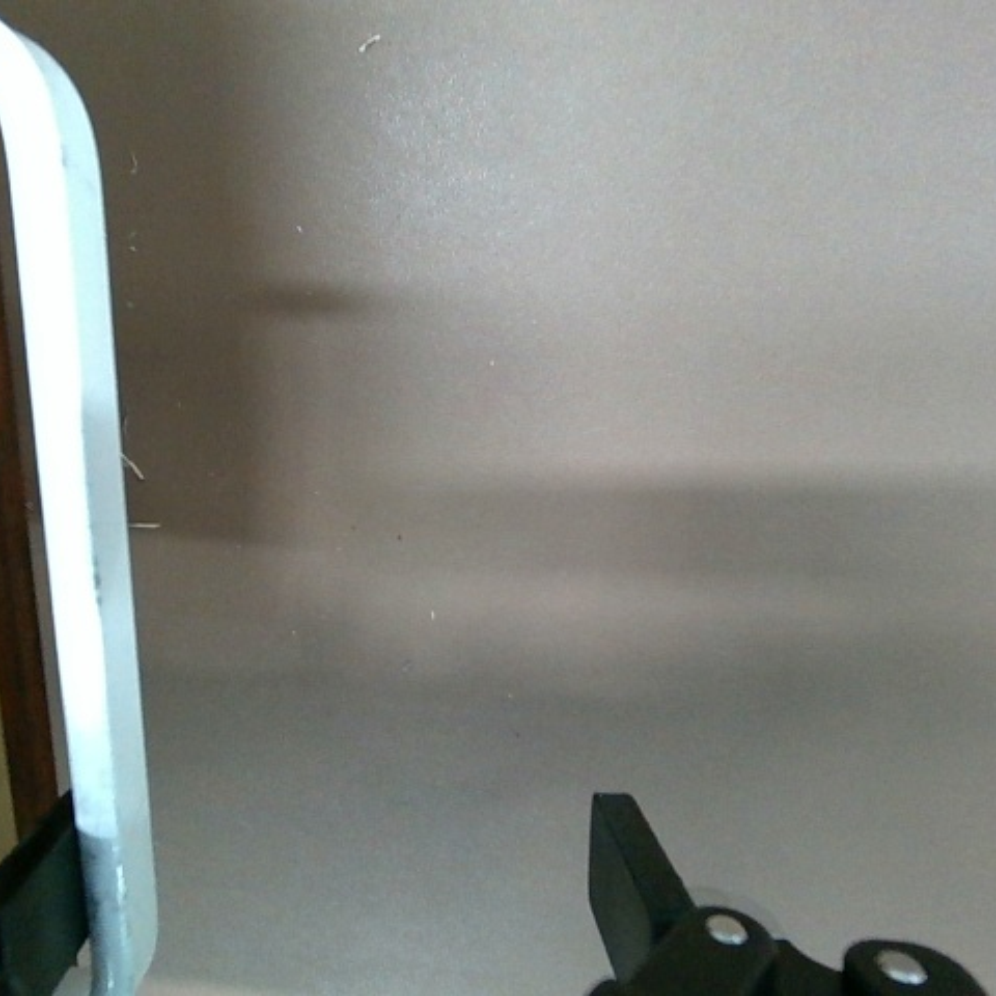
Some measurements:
Query: To line the tool tip up with the white bar handle at pixel (79, 519), do you move up or down in the image?
Result: Up.
Query: Is the gripper to the left of the white bar handle at pixel (79, 519) in the image? Return a boolean.
Result: False
Query: What's the z-distance of the white bar handle at pixel (79, 519) from the camera?
Result: ~4.8 inches.
